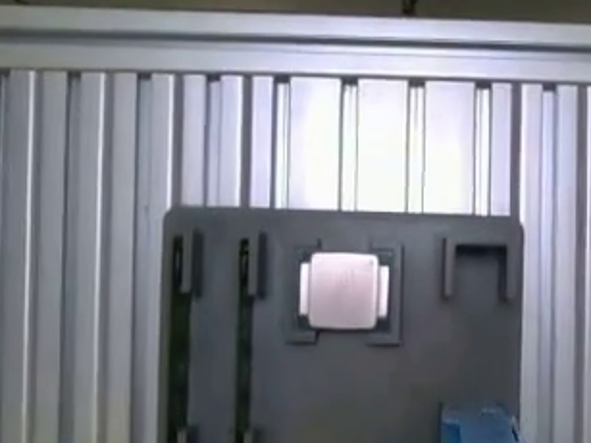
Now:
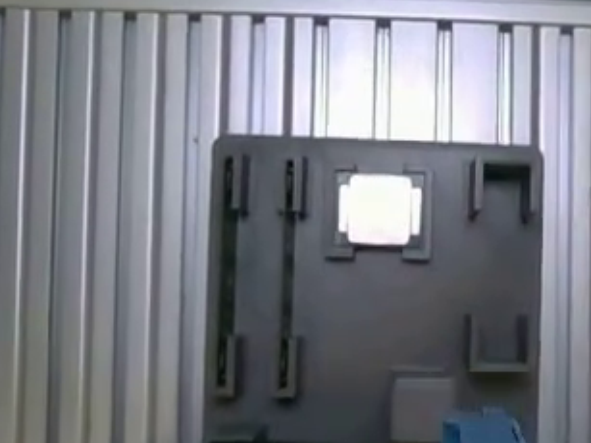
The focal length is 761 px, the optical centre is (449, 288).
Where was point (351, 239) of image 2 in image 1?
[312, 323]
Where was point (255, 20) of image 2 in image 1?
[210, 79]
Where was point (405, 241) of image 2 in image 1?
[371, 325]
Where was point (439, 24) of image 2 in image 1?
[411, 82]
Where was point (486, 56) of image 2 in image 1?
[461, 117]
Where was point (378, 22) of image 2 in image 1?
[344, 80]
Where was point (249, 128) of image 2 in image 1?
[204, 198]
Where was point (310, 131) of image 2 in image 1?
[270, 203]
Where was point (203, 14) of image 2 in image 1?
[153, 73]
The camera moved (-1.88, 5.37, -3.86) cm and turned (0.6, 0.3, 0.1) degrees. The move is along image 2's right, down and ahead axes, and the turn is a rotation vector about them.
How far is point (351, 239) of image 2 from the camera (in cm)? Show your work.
Match in image 1: (312, 323)
Lens distortion: small
Corrected for the turn = (312, 323) rotated by (-0.6, -0.3, -0.1) degrees = (308, 331)
Parallax in y = 331 - 239 = 92 px
Pixels from centre = 331 - 288 = 43 px
Depth = (focal length · move down - pixels from centre · move ahead) / parallax = (761 · 5.37 - 43 · (-3.86)) / 92 = (4086.57 - (-165.98)) / 92 = 4252.55 / 92 = 46.2 cm
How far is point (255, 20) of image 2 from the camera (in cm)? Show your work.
Match in image 1: (210, 79)
Lens distortion: small
Corrected for the turn = (210, 79) rotated by (-0.6, -0.3, -0.1) degrees = (206, 88)
Parallax in y = 88 - 20 = 68 px
Pixels from centre = 88 - 288 = -200 px
Depth = (focal length · move down - pixels from centre · move ahead) / parallax = (761 · 5.37 - (-200) · (-3.86)) / 68 = (4086.57 - 772) / 68 = 3314.57 / 68 = 48.7 cm
